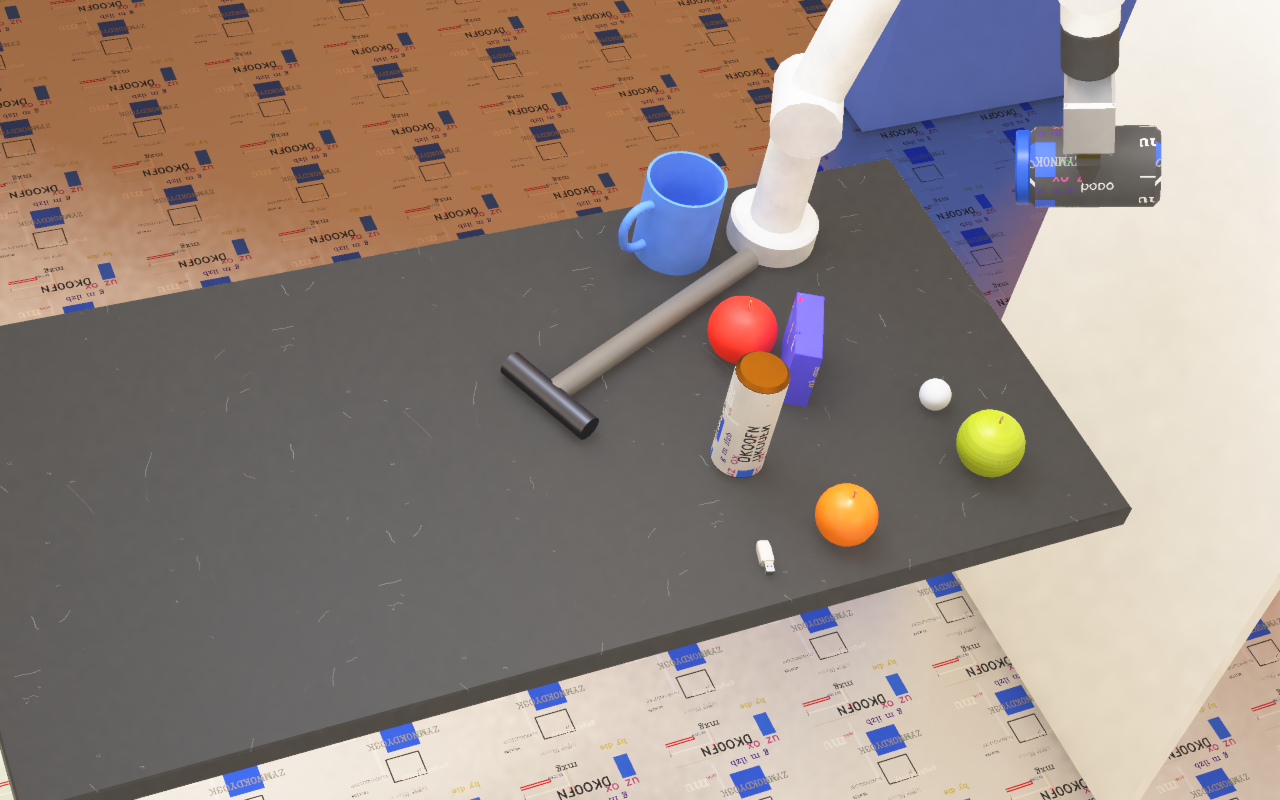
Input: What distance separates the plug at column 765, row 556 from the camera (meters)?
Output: 1.96 metres.
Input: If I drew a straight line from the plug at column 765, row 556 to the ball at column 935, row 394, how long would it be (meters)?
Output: 0.28 metres.
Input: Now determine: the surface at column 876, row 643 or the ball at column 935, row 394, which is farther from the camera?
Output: The surface at column 876, row 643.
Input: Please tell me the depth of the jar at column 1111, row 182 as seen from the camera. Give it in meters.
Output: 2.10 metres.
